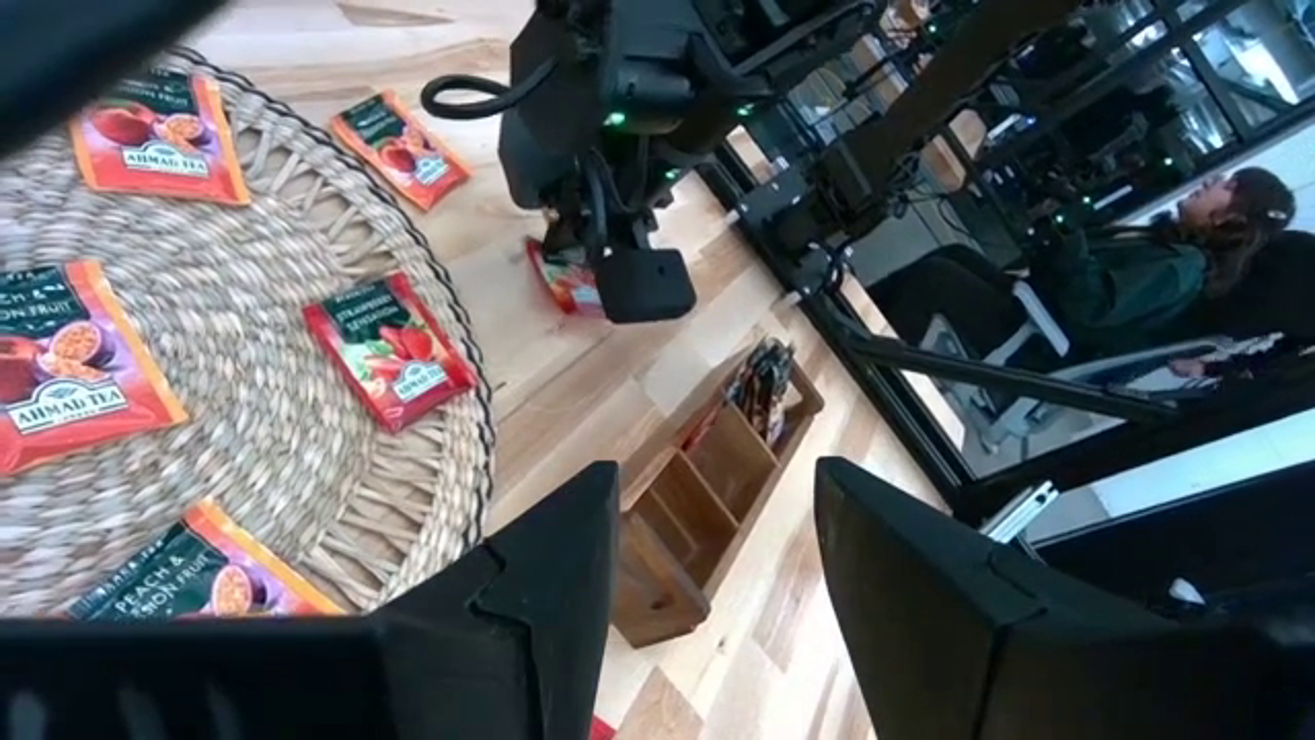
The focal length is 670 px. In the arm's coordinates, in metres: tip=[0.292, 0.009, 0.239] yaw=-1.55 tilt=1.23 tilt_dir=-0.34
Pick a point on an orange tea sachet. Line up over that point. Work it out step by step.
Orange tea sachet: at (153, 136)
Going straight down, the gripper lands: below the image
Gap right in the image ≈ -0.136 m
Gap up in the image ≈ 0.230 m
Image right, in the arm's axes = (cos(yaw), sin(yaw)) = (cos(-1.55), sin(-1.55)) = (0.021, -1.000)
Image up, in the arm's axes = (-sin(yaw), cos(yaw)) = (1.000, 0.021)
Move = gap right × image right + gap up × image up = -0.136 × (0.021, -1.000) + 0.230 × (1.000, 0.021) = (0.227, 0.141) m
Target = tip + move = (0.292, 0.009) + (0.227, 0.141) = (0.519, 0.150) m
Distance to move = √(0.227² + 0.141²) = 0.267 m
Lined up before moving (within 0.02 m)? 0.267 ≥ 0.02, so no
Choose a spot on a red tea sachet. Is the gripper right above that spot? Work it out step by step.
Red tea sachet: at (377, 329)
Going straight down, the gripper lands: below the image
Gap right in the image ≈ -0.012 m
Gap up in the image ≈ 0.186 m
Image right, in the arm's axes = (cos(yaw), sin(yaw)) = (cos(-1.55), sin(-1.55)) = (0.021, -1.000)
Image up, in the arm's axes = (-sin(yaw), cos(yaw)) = (1.000, 0.021)
Move = gap right × image right + gap up × image up = -0.012 × (0.021, -1.000) + 0.186 × (1.000, 0.021) = (0.186, 0.016) m
Target = tip + move = (0.292, 0.009) + (0.186, 0.016) = (0.478, 0.025) m
Distance to move = √(0.186² + 0.016²) = 0.187 m
Lined up (within 0.02 m)? 0.187 ≥ 0.02, so no
